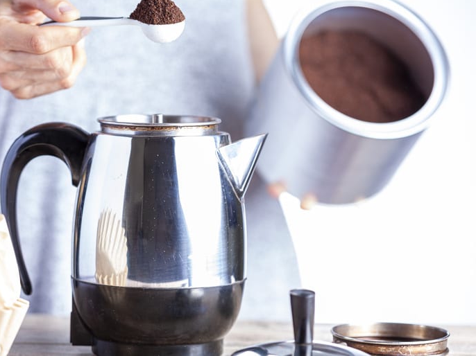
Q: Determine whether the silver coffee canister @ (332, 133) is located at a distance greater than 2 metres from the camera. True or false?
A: false
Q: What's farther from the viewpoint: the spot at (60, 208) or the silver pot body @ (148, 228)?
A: the spot at (60, 208)
